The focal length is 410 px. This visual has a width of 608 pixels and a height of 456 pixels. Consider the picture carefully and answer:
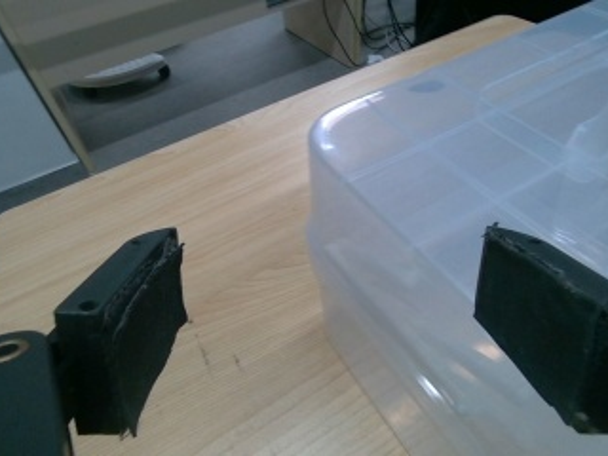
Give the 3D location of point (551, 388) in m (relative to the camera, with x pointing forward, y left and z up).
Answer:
(0.078, -0.046, -0.030)

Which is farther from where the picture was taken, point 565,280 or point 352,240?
point 352,240

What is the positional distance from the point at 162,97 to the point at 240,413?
171.0 cm

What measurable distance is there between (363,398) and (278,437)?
64mm

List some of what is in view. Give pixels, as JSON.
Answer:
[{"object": "box", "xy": [500, 162]}]

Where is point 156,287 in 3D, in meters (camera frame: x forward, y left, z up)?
(0.081, 0.029, -0.012)

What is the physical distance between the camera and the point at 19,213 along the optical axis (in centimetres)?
43.8

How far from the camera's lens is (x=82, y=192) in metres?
0.45

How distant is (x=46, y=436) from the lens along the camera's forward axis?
1.80 inches

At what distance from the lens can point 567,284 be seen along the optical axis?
0.07 meters

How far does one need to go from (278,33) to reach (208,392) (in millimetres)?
2105

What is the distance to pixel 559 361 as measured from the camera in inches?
2.99

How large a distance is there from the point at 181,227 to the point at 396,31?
1.80 m

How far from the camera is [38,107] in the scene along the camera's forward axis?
1208 millimetres

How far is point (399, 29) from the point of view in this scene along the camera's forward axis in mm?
1858

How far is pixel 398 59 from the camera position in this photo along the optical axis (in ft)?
1.99

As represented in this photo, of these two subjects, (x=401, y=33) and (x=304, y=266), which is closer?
(x=304, y=266)

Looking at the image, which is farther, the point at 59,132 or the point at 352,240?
the point at 59,132
